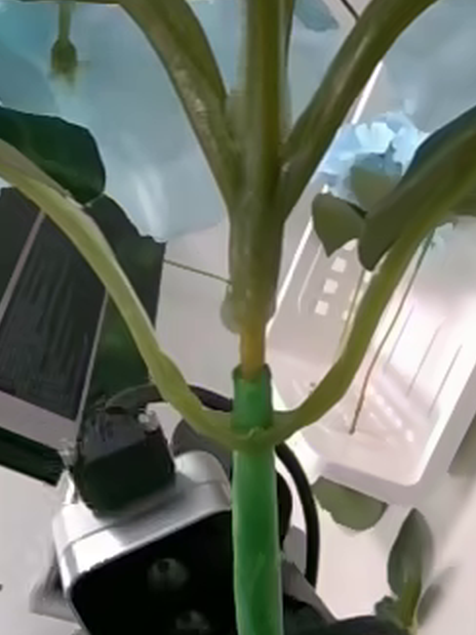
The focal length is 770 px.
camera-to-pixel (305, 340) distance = 0.83 m.
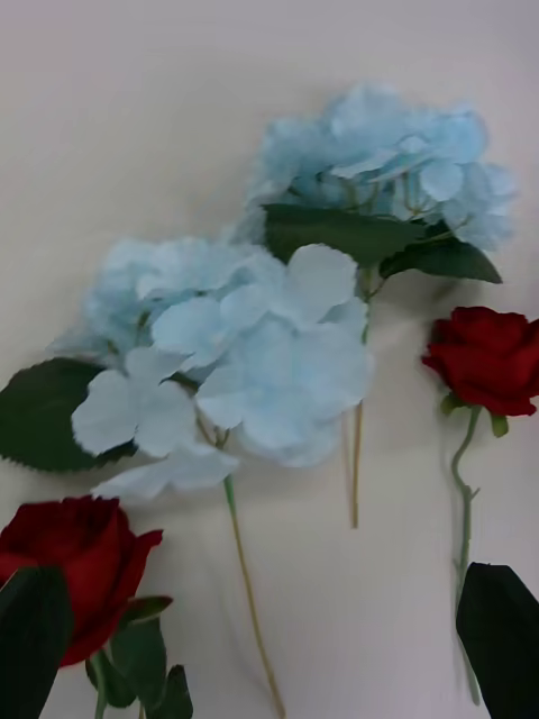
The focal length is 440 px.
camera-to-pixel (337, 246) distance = 0.23 m.
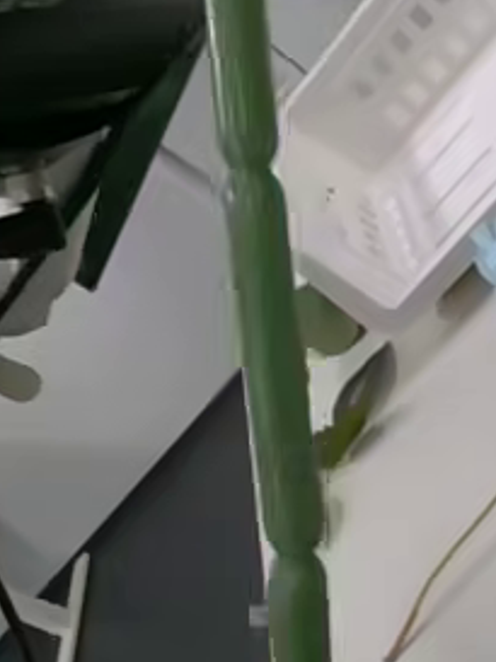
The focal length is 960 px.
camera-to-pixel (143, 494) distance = 3.29 m.
